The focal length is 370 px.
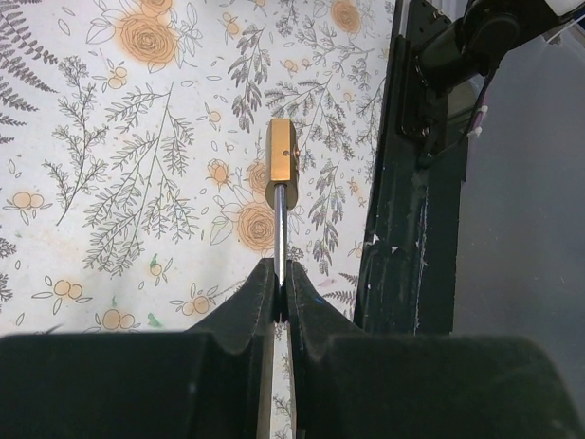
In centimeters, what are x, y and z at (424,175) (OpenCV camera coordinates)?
(14.7, -4.9, 41.8)

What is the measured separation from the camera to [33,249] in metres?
0.23

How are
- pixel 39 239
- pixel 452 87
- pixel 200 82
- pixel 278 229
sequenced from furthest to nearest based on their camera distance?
pixel 452 87
pixel 200 82
pixel 39 239
pixel 278 229

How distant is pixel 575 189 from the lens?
592 millimetres

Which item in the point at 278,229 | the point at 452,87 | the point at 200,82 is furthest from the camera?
the point at 452,87

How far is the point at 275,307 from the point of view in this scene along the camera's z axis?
119 millimetres

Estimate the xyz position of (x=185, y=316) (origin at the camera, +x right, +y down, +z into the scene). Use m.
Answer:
(-0.077, 0.070, 0.265)

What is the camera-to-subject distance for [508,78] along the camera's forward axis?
551 millimetres

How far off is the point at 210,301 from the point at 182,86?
17.1 cm

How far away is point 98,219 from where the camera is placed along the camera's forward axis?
0.25 m

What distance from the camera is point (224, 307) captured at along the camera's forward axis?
94 millimetres

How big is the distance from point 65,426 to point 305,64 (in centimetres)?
37.4

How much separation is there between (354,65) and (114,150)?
26.0 cm

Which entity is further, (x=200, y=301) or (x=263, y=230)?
(x=263, y=230)

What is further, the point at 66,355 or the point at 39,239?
the point at 39,239

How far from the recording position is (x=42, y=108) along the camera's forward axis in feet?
0.80

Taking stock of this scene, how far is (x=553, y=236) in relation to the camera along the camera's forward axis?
0.54 meters

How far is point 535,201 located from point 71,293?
571 mm

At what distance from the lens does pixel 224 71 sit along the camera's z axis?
1.040 ft

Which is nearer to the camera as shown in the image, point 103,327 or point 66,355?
point 66,355

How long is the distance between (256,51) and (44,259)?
242mm

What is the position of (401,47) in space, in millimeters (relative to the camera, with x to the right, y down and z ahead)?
(127, -200, 436)

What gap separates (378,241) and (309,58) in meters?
0.19
